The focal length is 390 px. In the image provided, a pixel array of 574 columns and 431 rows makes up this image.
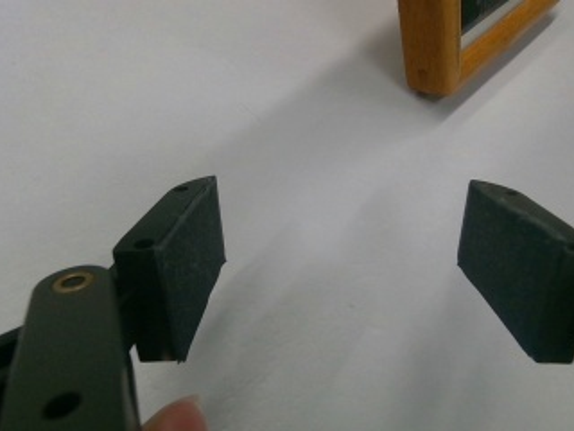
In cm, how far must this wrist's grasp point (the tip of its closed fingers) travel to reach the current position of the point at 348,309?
3.8

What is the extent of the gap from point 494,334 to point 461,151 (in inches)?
2.95

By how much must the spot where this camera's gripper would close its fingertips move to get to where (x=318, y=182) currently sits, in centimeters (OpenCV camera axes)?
(-0.1, -0.8, 3.9)

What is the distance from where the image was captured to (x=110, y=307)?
6.5 centimetres

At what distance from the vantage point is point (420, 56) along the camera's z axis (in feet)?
0.507

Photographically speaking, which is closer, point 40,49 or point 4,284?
point 4,284

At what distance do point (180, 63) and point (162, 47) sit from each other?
14 mm

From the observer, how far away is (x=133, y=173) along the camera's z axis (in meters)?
0.146

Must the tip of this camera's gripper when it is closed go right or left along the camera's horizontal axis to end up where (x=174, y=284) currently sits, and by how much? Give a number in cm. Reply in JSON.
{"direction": "left", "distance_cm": 3.5}

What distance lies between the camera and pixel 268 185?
0.144m

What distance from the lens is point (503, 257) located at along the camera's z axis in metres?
0.084

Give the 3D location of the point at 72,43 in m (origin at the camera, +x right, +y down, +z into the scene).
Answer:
(-0.095, -0.076, 0.180)

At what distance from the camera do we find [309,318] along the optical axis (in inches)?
4.71

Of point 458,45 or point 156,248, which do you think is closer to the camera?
point 156,248

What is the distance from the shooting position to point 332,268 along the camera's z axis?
0.128 m

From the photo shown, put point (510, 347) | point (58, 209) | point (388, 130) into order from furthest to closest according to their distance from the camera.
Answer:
point (388, 130) → point (58, 209) → point (510, 347)

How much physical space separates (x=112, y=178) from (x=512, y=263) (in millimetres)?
130

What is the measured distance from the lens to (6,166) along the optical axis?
0.146 m

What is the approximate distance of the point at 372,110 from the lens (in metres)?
0.166

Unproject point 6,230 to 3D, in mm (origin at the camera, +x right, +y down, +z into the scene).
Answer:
(-91, 5, 133)

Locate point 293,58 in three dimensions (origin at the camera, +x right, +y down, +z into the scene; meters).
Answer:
(0.003, -0.073, 0.181)

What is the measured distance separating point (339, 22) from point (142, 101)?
10.5 centimetres

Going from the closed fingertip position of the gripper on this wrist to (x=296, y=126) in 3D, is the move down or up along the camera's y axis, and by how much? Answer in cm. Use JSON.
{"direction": "up", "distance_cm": 3.2}

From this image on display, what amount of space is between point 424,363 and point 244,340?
54mm

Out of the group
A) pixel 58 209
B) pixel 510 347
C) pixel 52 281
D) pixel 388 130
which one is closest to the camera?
pixel 52 281

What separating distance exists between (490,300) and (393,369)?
1.50 inches

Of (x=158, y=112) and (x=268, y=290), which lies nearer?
(x=268, y=290)
